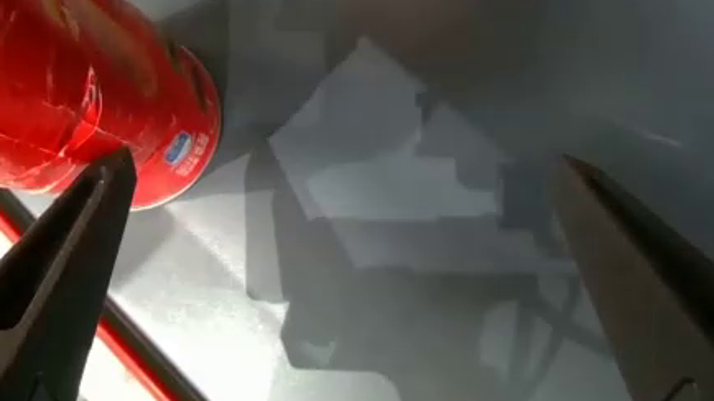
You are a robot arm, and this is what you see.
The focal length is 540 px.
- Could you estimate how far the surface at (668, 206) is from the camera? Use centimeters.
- About 22.2 cm
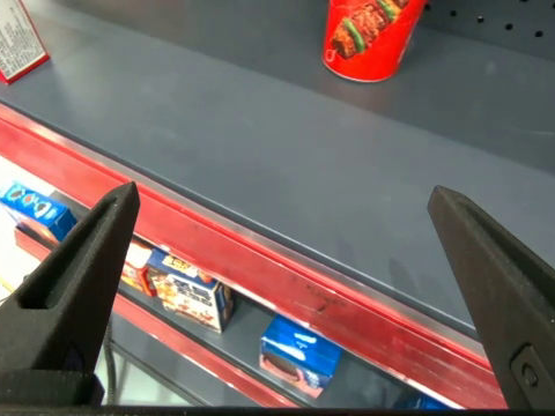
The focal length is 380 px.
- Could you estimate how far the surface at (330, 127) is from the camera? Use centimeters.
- About 31.5 cm
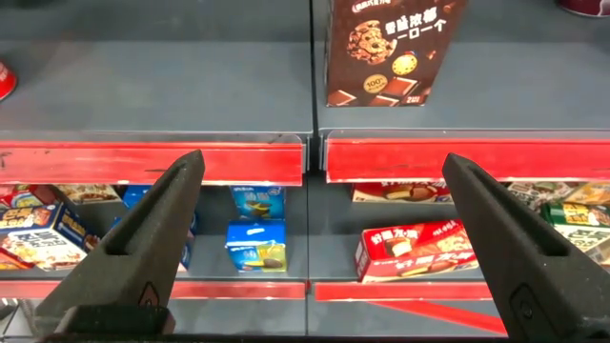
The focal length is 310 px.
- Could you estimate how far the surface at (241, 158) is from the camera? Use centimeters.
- About 26.9 cm
